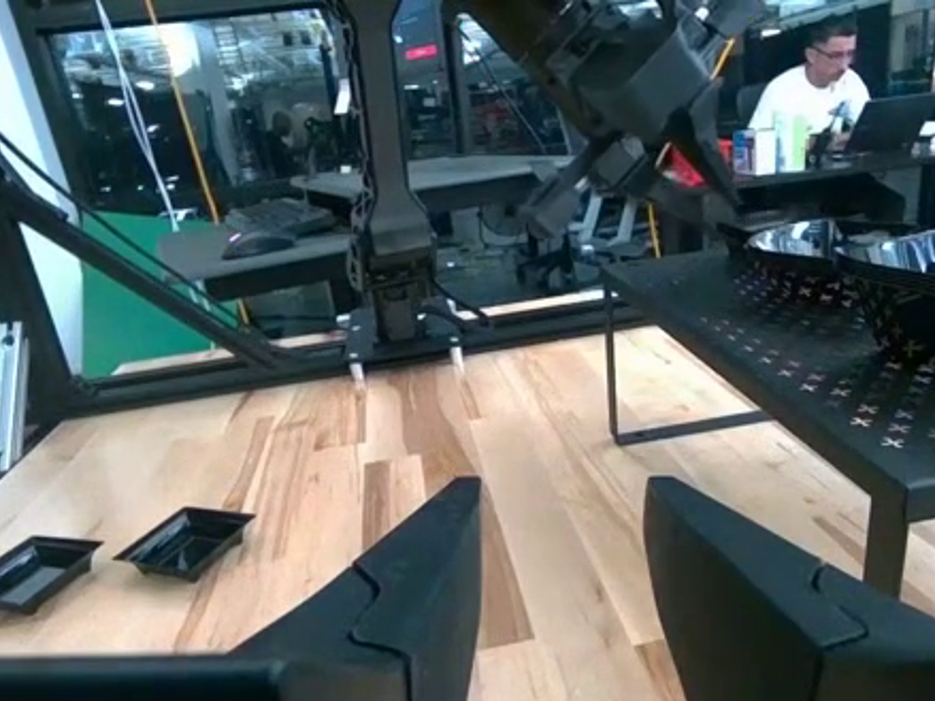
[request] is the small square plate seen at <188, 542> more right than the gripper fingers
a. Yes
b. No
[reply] b.
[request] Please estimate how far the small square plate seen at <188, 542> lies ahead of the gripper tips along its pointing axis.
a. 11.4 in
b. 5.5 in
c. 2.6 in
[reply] a.
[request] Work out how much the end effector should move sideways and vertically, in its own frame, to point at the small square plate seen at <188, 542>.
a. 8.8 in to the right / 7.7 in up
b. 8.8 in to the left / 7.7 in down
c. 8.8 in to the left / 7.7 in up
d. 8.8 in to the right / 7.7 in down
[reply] b.
